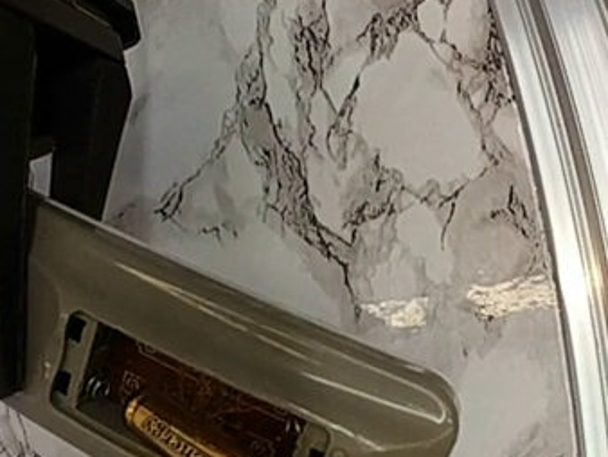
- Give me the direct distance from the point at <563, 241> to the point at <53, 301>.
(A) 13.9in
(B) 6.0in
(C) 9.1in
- B
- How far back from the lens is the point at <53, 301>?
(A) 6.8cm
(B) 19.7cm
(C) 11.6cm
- C
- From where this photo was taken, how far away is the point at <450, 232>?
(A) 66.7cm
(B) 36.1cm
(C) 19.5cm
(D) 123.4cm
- C
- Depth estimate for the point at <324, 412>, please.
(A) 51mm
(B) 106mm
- B
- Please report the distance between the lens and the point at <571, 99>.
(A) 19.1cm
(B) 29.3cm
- A
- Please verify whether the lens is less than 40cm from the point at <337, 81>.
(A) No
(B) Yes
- B
